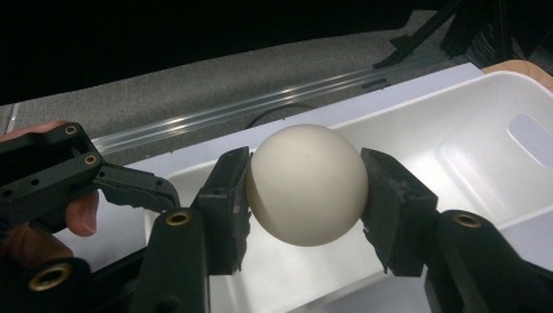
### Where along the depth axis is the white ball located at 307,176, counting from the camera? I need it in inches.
3.4 inches

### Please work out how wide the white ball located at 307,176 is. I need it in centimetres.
3.8 centimetres

